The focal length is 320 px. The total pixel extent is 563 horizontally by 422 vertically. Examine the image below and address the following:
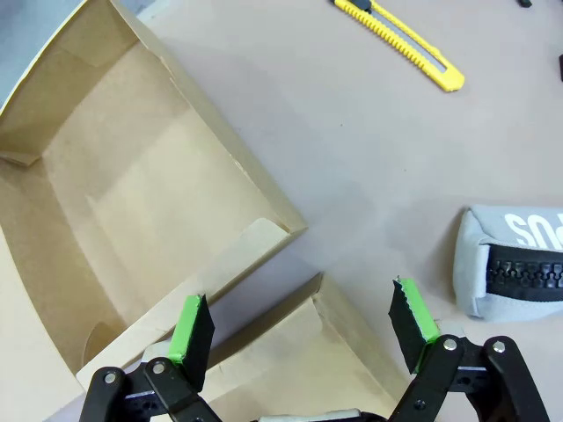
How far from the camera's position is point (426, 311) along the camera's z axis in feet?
0.371

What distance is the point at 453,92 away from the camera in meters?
0.225

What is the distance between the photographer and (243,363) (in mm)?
151

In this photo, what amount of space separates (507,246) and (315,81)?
0.186m

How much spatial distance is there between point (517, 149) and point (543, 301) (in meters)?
0.143

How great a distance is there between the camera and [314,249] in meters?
0.234

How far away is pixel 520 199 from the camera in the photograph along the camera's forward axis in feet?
0.696

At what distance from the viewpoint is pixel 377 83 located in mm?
234

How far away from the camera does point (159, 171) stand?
25.1 centimetres

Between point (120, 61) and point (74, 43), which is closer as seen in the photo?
point (74, 43)

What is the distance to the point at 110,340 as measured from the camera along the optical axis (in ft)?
0.730

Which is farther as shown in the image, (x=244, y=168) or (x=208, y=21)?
(x=208, y=21)

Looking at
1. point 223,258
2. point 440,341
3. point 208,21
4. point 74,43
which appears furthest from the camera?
point 208,21

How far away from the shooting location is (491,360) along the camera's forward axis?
0.080 m

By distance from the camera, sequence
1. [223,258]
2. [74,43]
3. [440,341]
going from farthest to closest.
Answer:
1. [74,43]
2. [223,258]
3. [440,341]

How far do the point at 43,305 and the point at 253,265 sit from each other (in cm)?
17.2

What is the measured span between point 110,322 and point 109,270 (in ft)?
0.153

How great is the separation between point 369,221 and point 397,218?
2.1cm

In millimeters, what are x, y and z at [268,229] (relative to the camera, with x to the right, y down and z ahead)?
(-6, 7, 148)

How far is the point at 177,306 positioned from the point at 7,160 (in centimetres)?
24.6

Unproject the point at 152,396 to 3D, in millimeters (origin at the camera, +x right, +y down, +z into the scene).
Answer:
(-41, 57, 84)

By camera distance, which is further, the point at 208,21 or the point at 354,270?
the point at 208,21

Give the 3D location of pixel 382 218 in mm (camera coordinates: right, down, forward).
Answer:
(75, 2, 229)
